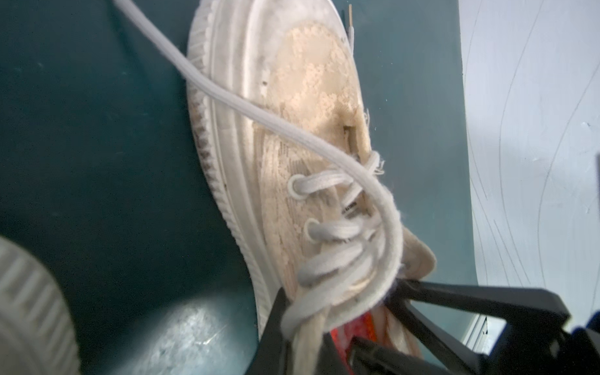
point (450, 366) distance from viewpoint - 12.4 cm
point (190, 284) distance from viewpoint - 10.4 cm
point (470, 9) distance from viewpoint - 43.3 cm
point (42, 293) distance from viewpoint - 7.0 cm
